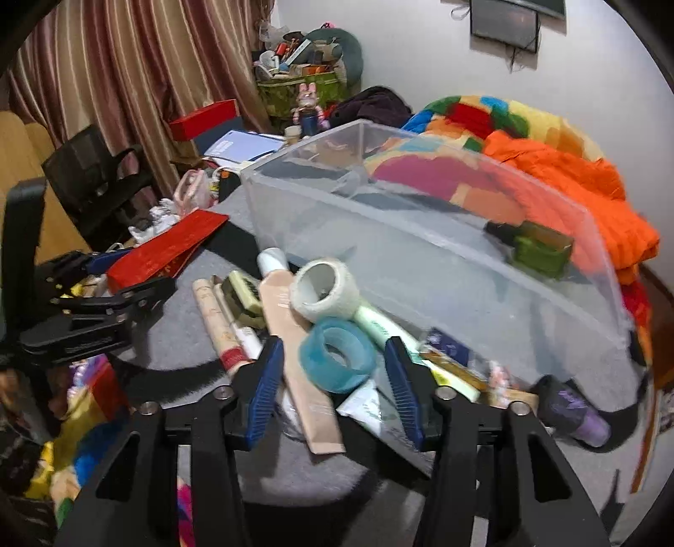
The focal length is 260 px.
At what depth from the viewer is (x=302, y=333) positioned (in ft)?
0.49

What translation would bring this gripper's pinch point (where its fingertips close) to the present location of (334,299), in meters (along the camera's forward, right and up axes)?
(0.014, 0.001, 0.025)

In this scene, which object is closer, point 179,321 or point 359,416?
point 359,416

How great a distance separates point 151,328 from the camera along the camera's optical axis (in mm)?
161

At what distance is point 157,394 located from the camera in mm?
127

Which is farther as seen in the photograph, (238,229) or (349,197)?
(349,197)

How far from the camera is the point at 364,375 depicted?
123 mm

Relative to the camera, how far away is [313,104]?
0.98 meters

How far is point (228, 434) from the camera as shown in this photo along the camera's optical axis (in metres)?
0.06

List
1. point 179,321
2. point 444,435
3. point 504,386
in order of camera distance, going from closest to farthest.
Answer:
point 444,435, point 504,386, point 179,321

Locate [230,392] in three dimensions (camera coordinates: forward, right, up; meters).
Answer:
(0.075, -0.033, -0.037)

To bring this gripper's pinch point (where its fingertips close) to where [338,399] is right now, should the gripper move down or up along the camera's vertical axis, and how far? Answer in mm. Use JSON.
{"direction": "down", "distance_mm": 29}

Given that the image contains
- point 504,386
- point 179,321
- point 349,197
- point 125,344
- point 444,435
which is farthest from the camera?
point 349,197

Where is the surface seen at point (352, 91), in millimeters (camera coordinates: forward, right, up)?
(1472, 147, 1319)

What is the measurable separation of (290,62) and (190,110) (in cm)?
74.9

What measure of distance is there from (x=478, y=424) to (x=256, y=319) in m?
0.13

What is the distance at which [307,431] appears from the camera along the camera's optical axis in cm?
10.1

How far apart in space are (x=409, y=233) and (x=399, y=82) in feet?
5.95

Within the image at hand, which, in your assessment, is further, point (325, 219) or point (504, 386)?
point (325, 219)

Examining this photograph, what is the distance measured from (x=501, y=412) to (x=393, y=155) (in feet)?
0.83

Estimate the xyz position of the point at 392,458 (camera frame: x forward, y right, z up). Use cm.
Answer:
(10.7, 3.1, -9.1)

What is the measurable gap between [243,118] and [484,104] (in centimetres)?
156.6

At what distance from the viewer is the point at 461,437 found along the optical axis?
0.179 ft

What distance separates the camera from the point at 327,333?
0.13m

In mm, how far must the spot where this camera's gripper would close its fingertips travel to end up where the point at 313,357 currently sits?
12

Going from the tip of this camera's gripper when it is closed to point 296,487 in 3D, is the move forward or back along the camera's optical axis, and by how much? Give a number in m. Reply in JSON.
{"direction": "back", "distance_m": 0.031}

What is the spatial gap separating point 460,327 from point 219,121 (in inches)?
45.26
